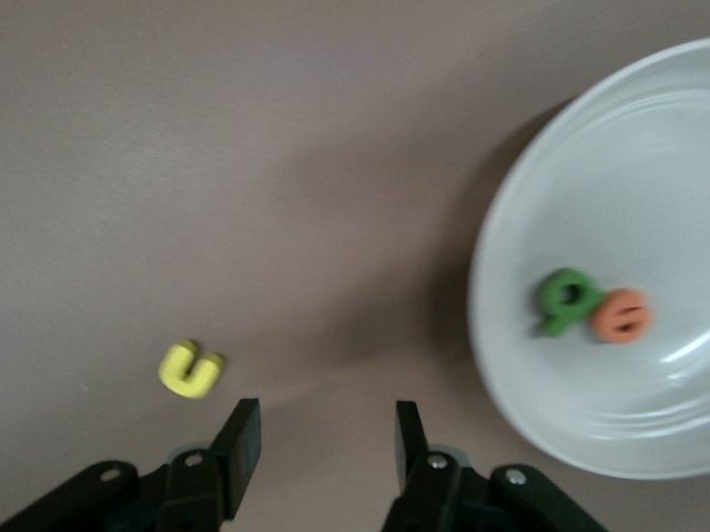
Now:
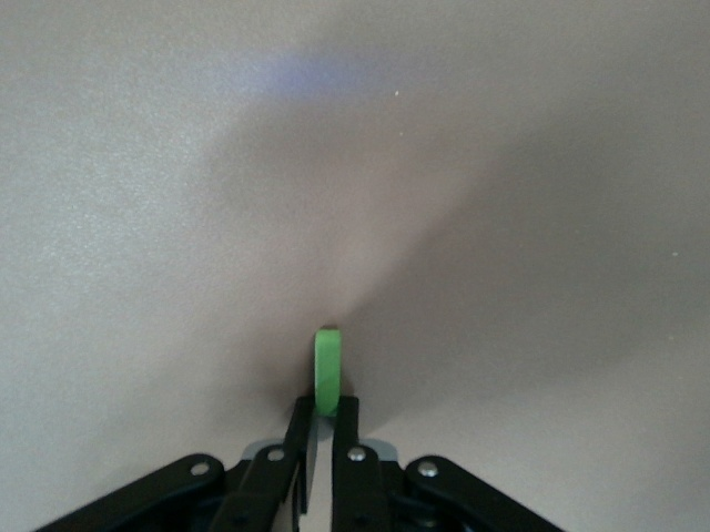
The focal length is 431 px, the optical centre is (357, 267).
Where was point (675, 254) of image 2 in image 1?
out of view
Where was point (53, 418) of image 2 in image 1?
out of view
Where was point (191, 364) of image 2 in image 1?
out of view
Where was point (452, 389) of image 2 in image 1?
out of view
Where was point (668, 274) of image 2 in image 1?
out of view
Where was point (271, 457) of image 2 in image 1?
on the gripper
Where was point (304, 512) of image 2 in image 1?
on the gripper
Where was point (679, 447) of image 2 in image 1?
out of view
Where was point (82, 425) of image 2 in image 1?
out of view
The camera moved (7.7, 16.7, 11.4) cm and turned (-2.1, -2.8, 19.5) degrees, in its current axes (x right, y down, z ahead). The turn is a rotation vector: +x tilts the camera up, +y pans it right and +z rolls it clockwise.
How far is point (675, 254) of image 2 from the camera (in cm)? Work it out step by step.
In image 1: out of view, so can't triangulate
Depth ≈ 15.2 cm
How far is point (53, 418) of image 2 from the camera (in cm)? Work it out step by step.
In image 1: out of view, so can't triangulate
Depth ≈ 15.0 cm
